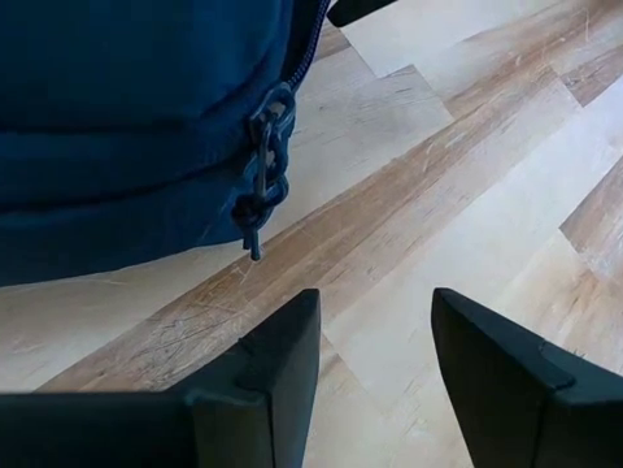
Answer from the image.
farther of the spot at pixel (422, 412) and the spot at pixel (518, 427): The spot at pixel (422, 412)
line length the spot at pixel (521, 311) to the spot at pixel (415, 219): 3.0 inches
the spot at pixel (493, 59)/the spot at pixel (415, 219) closer to camera: The spot at pixel (415, 219)
nearer the camera, the spot at pixel (521, 311) or the spot at pixel (279, 258): The spot at pixel (279, 258)
point-to-point distance the spot at pixel (321, 226)–the spot at pixel (422, 412): 3.7 inches
distance camera to the spot at pixel (321, 226): 7.6 inches
d(the spot at pixel (518, 427), the spot at pixel (493, 59)): 11.2 inches
